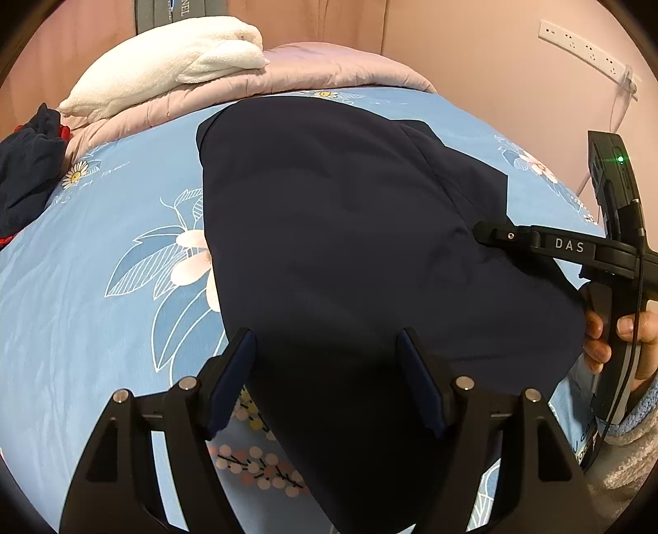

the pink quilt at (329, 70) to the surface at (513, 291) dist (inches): 23.0
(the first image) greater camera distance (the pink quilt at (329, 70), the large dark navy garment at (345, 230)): pink quilt
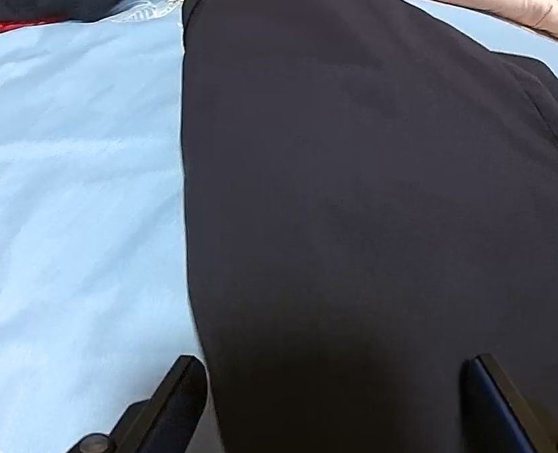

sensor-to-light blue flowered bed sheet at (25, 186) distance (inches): 7.6
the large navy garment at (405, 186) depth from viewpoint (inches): 5.5
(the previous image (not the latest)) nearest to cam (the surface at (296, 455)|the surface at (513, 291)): surface at (296, 455)
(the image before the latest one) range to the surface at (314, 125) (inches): 6.4
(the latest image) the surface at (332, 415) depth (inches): 4.0
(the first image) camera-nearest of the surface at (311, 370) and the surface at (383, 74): surface at (311, 370)
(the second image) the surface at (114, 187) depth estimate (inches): 7.7
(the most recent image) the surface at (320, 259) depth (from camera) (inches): 5.0
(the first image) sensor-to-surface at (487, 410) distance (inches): 2.2
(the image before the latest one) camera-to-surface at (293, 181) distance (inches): 5.8
